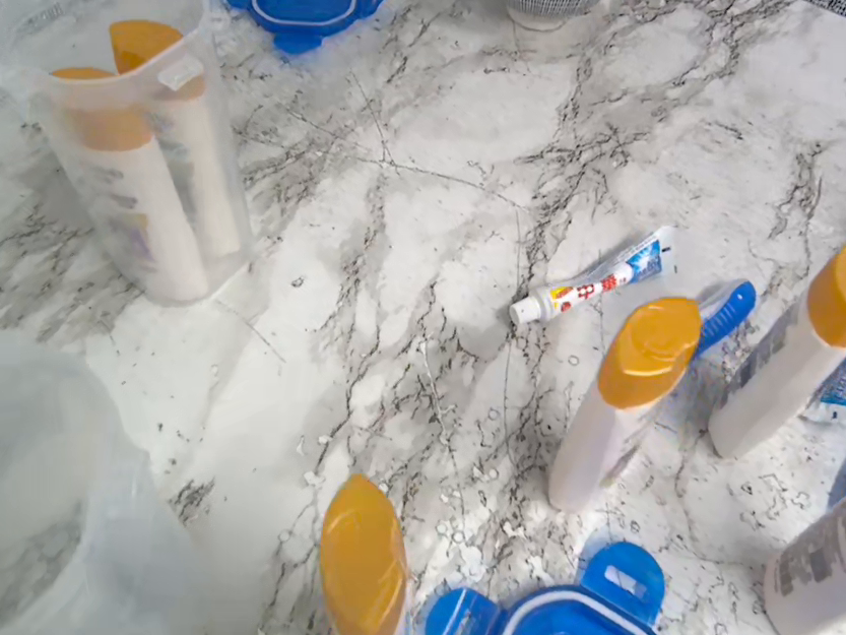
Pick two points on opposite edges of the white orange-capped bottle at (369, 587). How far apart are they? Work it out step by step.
Physical span ≈ 2.2 cm
Opposite edges: (324, 594), (409, 581)
Span in the image = √((409 - 324)² + (594 - 581)²) = 86 px
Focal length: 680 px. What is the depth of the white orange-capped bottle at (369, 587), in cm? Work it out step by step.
Depth = focal length · physical span / span in the image = 680 · 2.2 / 86 = 17.4 cm
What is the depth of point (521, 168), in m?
0.421
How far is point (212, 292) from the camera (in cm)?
35.0
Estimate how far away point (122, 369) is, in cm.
32.8
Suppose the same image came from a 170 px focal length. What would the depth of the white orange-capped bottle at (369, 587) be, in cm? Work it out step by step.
Depth = focal length · physical span / span in the image = 170 · 2.2 / 86 = 4.3 cm
